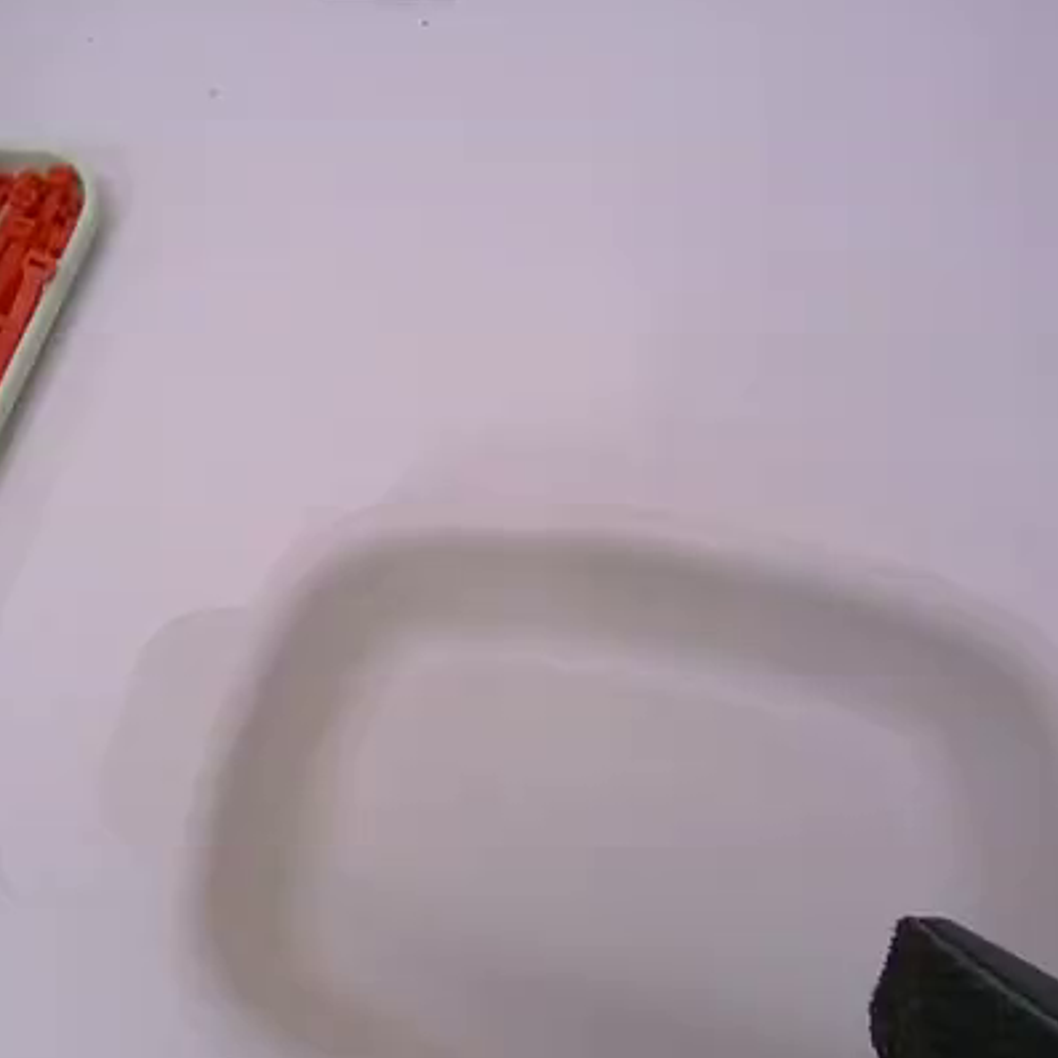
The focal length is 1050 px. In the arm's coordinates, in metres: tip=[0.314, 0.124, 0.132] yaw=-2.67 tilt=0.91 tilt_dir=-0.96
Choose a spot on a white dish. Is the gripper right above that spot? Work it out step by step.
White dish: at (643, 830)
Going straight down, the gripper lands at: (522, 1053)
Offset right in the picture: about 0.033 m
Offset up in the picture: about 0.051 m
Picture right, in the arm's axes = (cos(yaw), sin(yaw)) = (cos(-2.67), sin(-2.67)) = (-0.891, -0.454)
Picture up, in the arm's axes = (-sin(yaw), cos(yaw)) = (0.454, -0.891)
Move = offset right * picture right + offset up * picture up = 0.033 * (-0.891, -0.454) + 0.051 * (0.454, -0.891) = (-0.006, -0.060) m
New position = tip + move = (0.314, 0.124) + (-0.006, -0.060) = (0.308, 0.064) m
Distance to move = sqrt((-0.006)^2 + (-0.060)^2) = 0.060 m
Lined up (within 0.02 m)? 0.060 >= 0.02, so no
